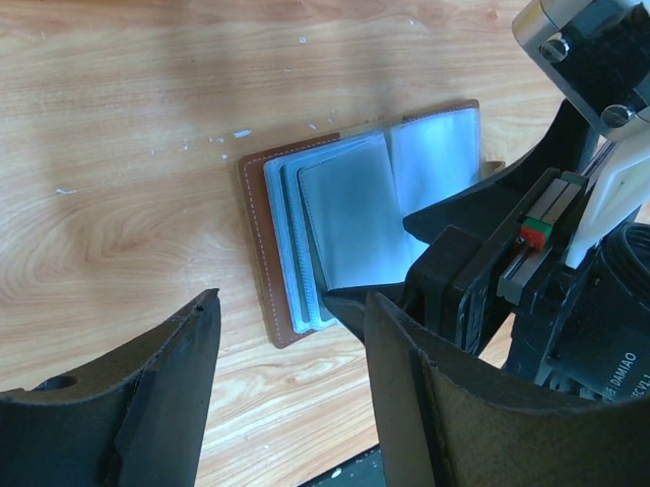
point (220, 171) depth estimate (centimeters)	20.0
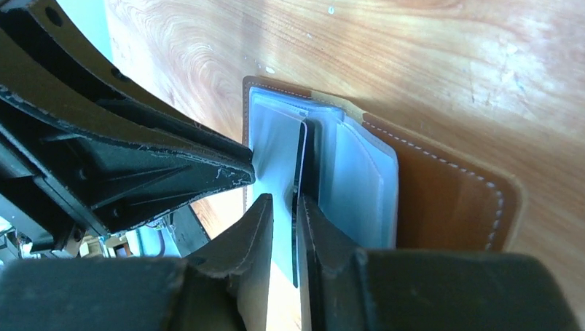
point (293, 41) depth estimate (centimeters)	14.8
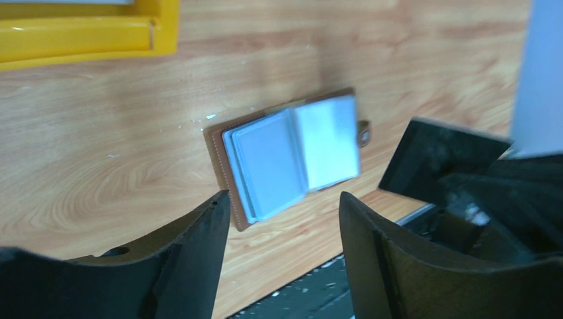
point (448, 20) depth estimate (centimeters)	37.8
